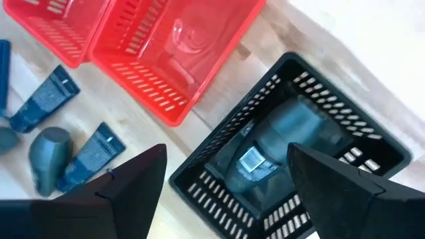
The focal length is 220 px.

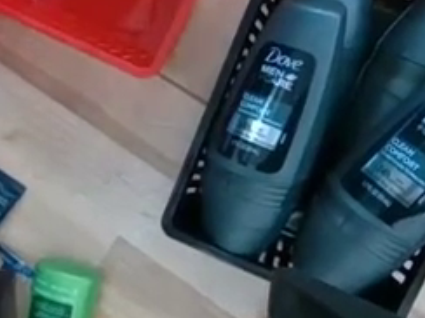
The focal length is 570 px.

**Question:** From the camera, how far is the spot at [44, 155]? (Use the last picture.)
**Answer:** Maybe 13 in.

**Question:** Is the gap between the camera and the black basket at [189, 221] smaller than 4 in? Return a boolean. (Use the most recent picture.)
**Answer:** false

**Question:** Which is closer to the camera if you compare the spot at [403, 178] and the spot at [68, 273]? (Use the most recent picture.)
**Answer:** The nearer one is the spot at [403, 178].

